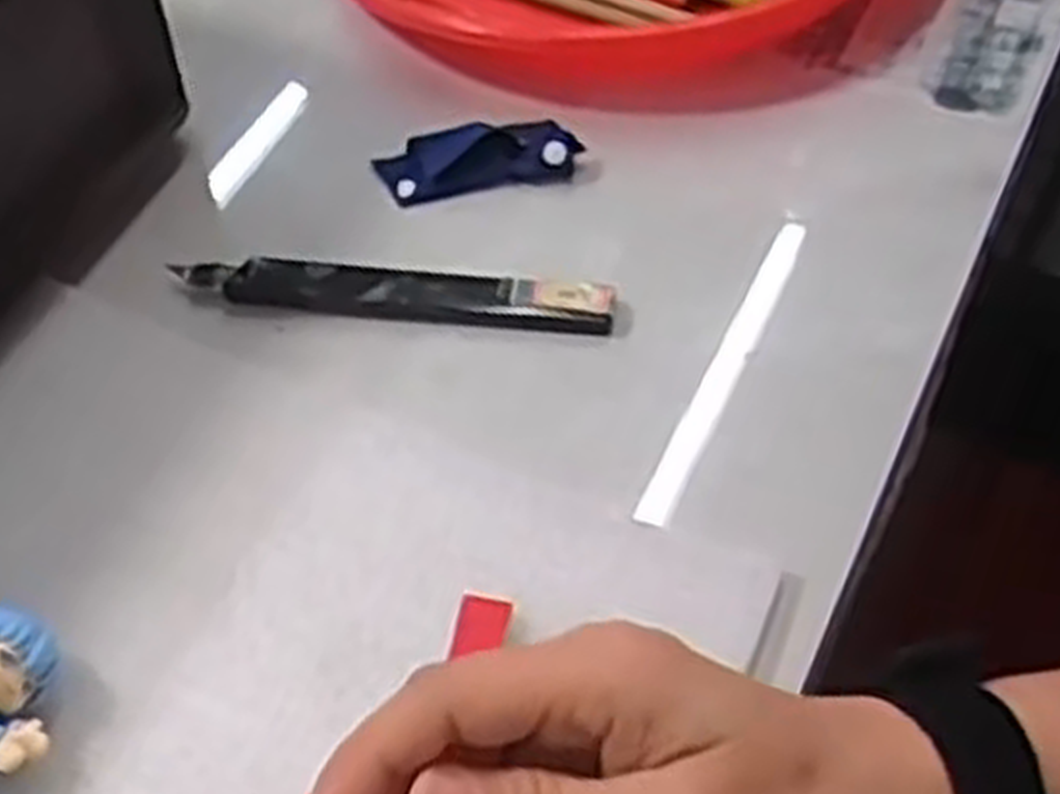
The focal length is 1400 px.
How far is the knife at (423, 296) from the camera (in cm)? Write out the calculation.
Edge pixels: (171, 276), (615, 313)
True size parallel to the image plane ≈ 14.0 cm
Size in the image = √((615 − 171)² + (313 − 276)²) = 446 px
Distance = focal length × true size / size in the image = 1400 × 14.0 / 446 = 43.9 cm
